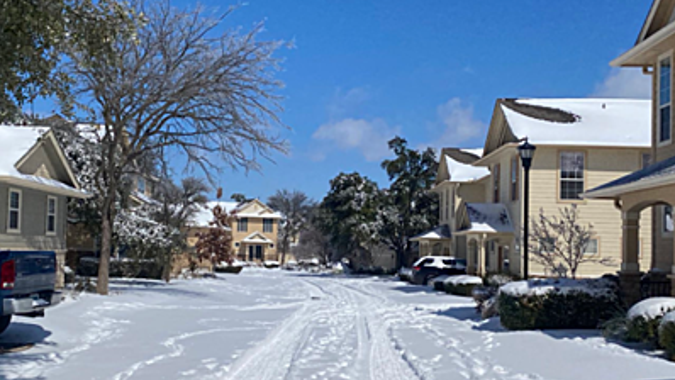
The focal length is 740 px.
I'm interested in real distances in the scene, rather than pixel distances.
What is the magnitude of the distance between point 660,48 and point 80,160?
825 inches

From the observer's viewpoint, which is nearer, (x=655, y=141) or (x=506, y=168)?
(x=655, y=141)

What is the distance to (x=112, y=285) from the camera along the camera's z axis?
2603cm

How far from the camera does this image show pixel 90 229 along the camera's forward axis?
29824mm

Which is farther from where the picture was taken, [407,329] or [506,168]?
[506,168]

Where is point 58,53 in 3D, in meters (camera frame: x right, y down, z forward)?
(-3.37, -1.65, 8.65)

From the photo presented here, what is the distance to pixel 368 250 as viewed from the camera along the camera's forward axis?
5492 centimetres

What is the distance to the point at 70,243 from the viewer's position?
3114 centimetres

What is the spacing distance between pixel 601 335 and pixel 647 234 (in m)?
15.4

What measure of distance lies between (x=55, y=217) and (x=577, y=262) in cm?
1831

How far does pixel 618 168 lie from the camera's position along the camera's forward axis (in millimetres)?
28332

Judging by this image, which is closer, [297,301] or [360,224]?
[297,301]

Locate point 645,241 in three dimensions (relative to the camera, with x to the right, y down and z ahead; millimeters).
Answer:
(10939, 1871, 27531)

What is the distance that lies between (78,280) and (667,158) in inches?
716

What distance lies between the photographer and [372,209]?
171 ft

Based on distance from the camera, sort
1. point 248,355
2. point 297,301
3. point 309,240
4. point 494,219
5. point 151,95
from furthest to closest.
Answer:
point 309,240, point 494,219, point 297,301, point 151,95, point 248,355

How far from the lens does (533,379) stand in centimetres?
952

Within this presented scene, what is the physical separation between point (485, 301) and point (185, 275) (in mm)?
24240

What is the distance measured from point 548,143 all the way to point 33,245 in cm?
1838

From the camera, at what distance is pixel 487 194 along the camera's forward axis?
3476 cm

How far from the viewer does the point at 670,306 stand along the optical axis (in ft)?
37.8

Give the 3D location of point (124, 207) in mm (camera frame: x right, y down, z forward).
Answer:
(-8496, 708, 28681)

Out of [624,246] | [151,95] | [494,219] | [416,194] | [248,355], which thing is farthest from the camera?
[416,194]
